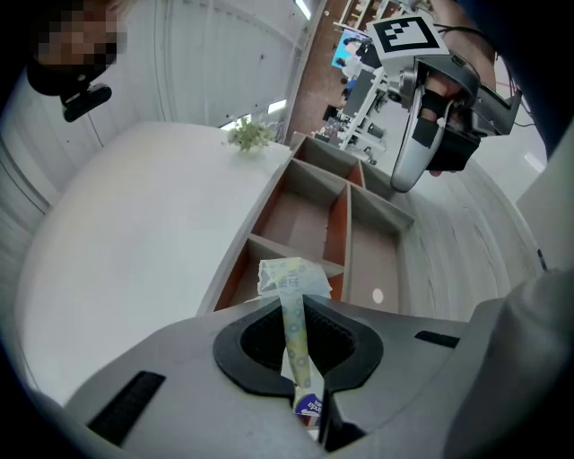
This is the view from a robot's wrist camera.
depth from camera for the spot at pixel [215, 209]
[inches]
16.2 inches
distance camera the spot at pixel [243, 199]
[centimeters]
45.6 centimeters
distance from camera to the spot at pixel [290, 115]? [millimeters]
3379 millimeters
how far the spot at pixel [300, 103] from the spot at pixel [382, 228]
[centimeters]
441.6 centimeters
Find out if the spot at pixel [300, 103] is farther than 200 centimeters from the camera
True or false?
True
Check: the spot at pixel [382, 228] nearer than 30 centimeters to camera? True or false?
False
